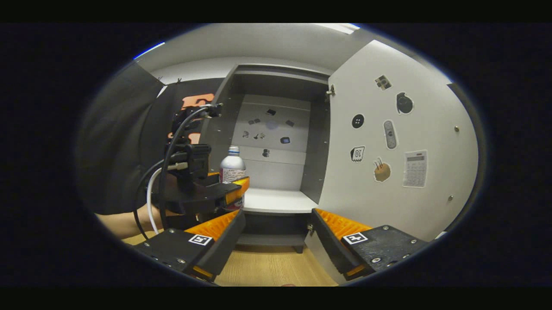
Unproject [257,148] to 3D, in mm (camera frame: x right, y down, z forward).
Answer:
(-94, -96, 654)

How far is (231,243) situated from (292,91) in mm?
681

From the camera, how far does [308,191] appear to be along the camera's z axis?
0.56 meters

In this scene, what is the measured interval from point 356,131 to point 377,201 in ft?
0.66

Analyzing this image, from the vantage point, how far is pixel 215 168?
45.5cm

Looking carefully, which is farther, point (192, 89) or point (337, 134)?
point (192, 89)

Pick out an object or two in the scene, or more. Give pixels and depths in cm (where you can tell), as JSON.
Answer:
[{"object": "wooden tabletop", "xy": [267, 269]}, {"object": "grey cabinet", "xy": [276, 86], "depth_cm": 49.9}, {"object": "cabinet door", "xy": [401, 150]}]

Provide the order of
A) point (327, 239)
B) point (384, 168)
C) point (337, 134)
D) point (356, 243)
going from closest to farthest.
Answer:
point (356, 243) → point (327, 239) → point (384, 168) → point (337, 134)

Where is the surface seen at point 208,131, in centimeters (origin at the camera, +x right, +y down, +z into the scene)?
(-19.7, -11.3, 32.9)

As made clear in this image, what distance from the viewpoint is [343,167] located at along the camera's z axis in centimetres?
32.4

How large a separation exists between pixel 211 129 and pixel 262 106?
1.297 feet

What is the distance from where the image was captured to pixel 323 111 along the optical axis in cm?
48.9

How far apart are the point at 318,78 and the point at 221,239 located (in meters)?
0.61

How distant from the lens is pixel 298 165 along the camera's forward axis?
687 mm

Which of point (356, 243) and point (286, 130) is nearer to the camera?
point (356, 243)

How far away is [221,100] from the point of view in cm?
34.6

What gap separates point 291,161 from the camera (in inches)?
26.82

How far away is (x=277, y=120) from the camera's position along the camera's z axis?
2.144ft
